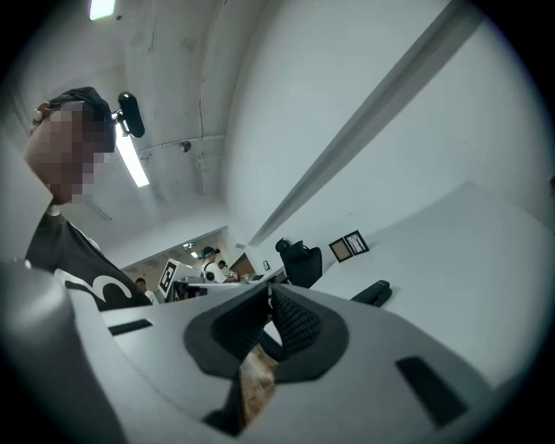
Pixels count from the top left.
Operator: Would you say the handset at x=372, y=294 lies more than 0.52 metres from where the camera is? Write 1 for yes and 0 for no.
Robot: 0
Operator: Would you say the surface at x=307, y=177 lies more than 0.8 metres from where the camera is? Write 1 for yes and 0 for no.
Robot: 1
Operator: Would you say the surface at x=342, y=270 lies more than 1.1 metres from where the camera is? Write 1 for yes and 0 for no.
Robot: 0
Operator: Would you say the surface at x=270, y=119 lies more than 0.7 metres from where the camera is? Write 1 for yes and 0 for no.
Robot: 1
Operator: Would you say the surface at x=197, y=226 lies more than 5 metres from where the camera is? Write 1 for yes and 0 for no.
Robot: 0
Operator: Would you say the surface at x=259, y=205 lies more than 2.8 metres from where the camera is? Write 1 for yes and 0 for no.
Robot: 0
